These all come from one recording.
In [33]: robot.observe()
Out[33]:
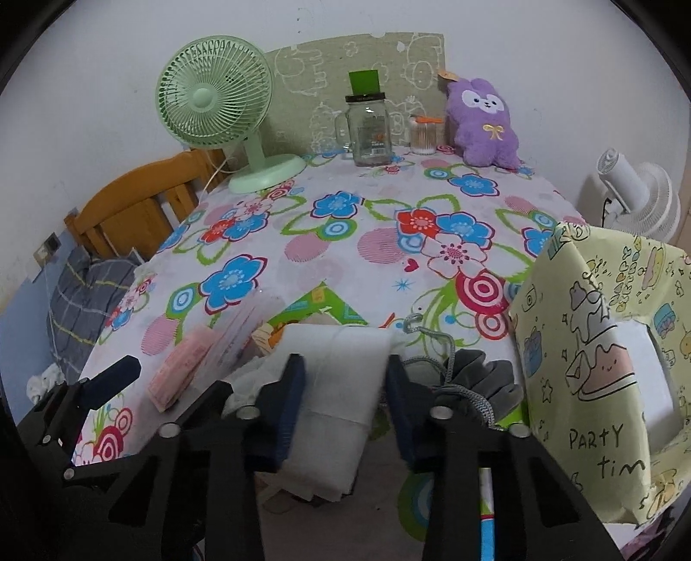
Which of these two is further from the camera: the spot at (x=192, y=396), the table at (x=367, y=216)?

table at (x=367, y=216)

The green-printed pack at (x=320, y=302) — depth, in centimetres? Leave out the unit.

19.4

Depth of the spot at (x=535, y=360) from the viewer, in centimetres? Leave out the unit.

12.9

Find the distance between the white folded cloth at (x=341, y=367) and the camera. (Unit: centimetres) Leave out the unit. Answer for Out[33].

11.3

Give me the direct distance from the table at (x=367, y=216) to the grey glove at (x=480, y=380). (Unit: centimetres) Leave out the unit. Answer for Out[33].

24.5

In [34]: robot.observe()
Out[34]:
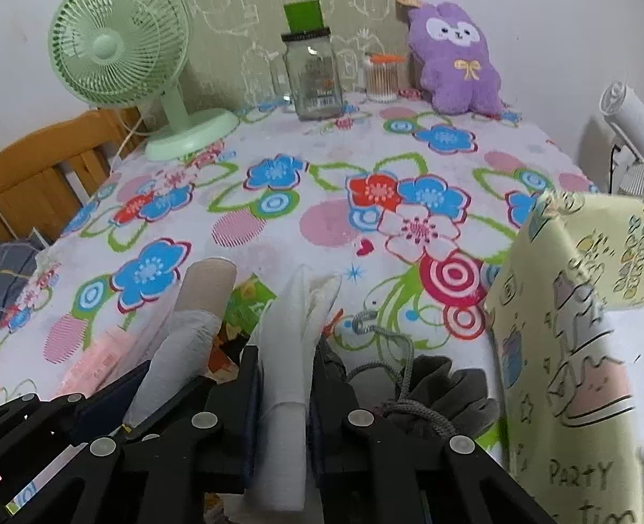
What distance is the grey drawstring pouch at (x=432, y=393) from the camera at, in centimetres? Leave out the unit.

13.6

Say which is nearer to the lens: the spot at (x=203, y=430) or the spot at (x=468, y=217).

spot at (x=203, y=430)

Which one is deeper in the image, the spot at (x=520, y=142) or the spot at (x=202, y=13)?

spot at (x=202, y=13)

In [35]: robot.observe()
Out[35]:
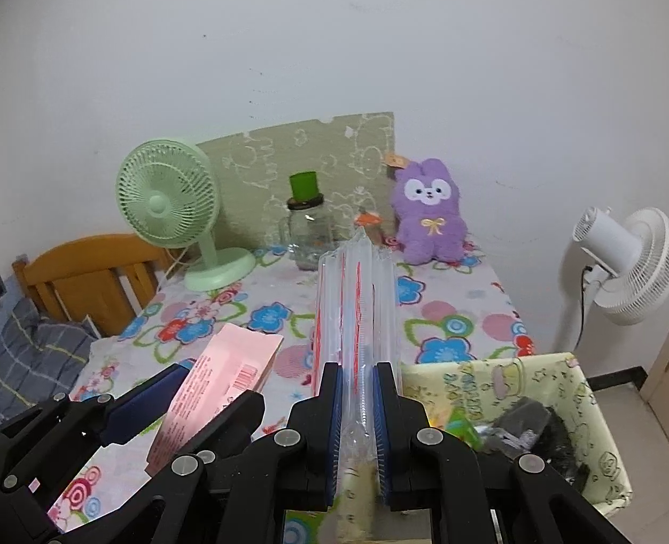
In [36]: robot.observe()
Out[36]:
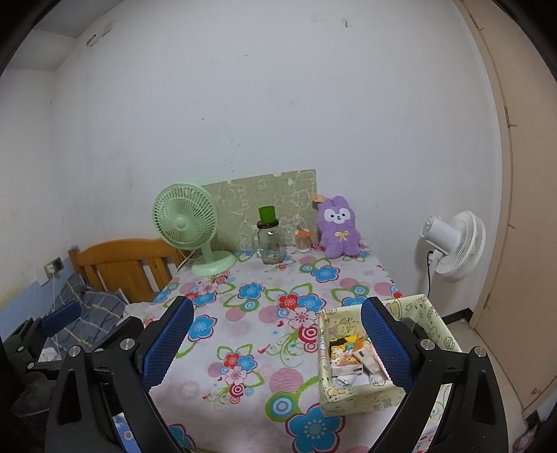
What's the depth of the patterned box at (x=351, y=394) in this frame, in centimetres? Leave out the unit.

18.0

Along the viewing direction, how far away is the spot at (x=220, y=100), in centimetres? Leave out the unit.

65.1

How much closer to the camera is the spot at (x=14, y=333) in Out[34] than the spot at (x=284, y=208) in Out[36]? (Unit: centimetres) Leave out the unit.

55.9

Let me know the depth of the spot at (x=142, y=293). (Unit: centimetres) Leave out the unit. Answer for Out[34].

25.1

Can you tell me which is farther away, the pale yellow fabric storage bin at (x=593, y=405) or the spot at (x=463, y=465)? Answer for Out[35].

pale yellow fabric storage bin at (x=593, y=405)

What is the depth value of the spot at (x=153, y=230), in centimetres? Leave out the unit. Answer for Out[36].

84.8

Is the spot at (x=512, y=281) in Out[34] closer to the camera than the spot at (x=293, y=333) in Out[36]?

Yep.

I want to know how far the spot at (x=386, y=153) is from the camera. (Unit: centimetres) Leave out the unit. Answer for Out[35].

66.1

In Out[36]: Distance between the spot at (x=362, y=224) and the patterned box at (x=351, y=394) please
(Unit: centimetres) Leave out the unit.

70.3

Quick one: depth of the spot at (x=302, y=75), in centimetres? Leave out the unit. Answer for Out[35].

59.7

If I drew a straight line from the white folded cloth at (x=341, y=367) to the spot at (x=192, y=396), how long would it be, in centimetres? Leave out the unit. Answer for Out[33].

15.2

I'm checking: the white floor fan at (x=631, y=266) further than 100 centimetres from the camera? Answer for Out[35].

Nope.

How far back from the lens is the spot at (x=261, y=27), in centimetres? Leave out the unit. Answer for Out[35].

54.6

